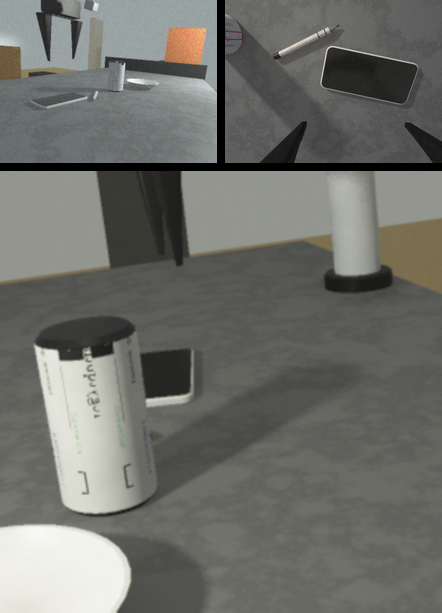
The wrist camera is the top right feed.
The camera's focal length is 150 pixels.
Operator: What's the camera depth reading for the pen near [304, 42]? (in mm) Roughly is fine. Don't use digits.
Robot: Two hundred forty-eight millimetres.
Operator: i need the depth for point [421, 119]
(in mm) Roughly is fine. Don't use digits.
Robot: Two hundred eighty-one millimetres.
Operator: Estimate the distance between the camera and point [268, 67]. (in mm) Roughly is fine. Don't use digits.
Robot: Two hundred seventy-four millimetres.
Operator: Tell me the distance from the viewpoint to the phone near [368, 75]. (in mm) Roughly is fine. Don't use digits.
Robot: Two hundred fifty-seven millimetres.
Operator: Distance of point [274, 68] from the lens? (in mm) Roughly is fine. Don't use digits.
Robot: Two hundred seventy-four millimetres.
Operator: Does point [362, 103] sit beyond the 200 millimetres mark from the camera?
Robot: Yes.
